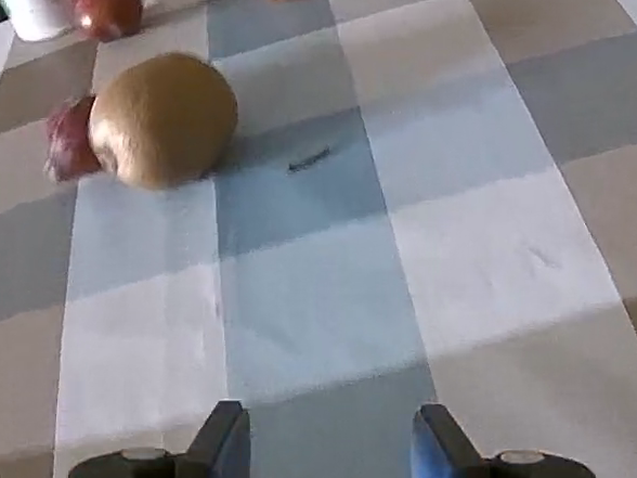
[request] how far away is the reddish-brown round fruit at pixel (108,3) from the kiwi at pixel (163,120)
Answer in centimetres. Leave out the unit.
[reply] 13.9
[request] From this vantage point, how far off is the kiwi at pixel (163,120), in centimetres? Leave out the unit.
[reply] 30.0
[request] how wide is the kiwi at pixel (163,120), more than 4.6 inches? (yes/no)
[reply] no
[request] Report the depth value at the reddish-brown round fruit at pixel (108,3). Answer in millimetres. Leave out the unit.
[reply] 404
